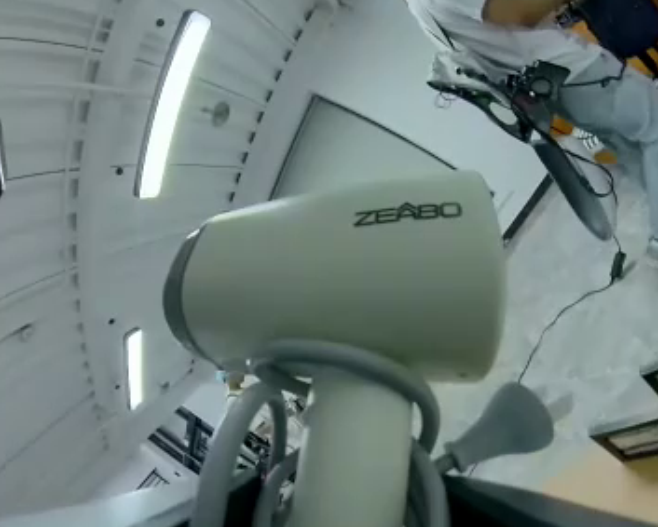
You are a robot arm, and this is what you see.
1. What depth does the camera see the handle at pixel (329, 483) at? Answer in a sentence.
Its depth is about 0.062m.
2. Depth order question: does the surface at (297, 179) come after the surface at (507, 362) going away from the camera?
Yes
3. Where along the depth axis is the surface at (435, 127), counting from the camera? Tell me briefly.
Maybe 2.566m.
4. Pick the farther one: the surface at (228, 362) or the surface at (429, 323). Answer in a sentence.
The surface at (228, 362) is more distant.
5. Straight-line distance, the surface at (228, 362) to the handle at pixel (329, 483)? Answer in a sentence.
My estimate is 0.060m.
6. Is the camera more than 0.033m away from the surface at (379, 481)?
Yes
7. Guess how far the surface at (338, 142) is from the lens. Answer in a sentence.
It's roughly 3.037m from the lens.
